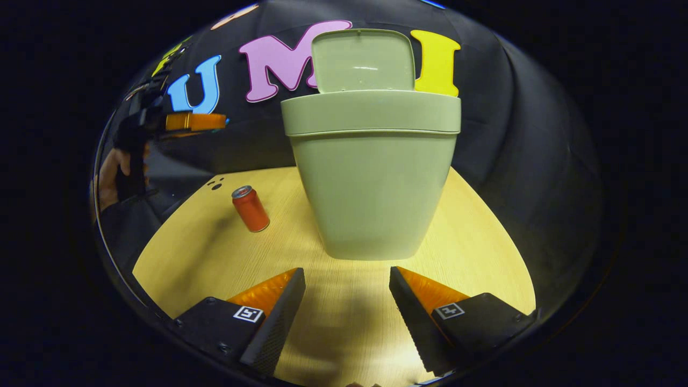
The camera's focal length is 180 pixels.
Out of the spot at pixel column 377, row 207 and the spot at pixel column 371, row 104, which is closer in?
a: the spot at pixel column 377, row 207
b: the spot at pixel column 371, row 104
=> b
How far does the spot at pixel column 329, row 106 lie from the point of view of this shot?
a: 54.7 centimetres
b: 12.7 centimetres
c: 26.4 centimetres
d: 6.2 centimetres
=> b
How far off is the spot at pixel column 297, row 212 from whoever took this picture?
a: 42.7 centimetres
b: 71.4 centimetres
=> a
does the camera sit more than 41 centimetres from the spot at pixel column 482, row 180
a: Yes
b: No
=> a
